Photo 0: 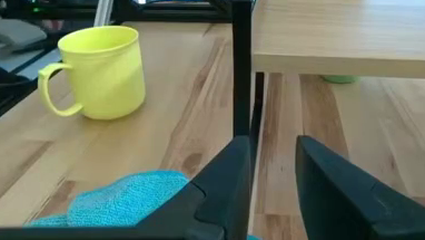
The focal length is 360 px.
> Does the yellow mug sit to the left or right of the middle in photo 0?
left
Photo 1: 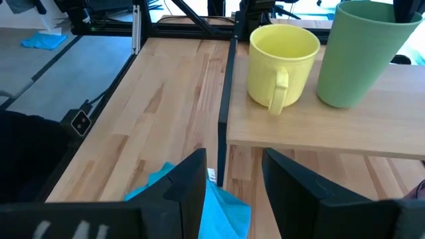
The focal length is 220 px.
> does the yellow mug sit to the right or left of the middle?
right
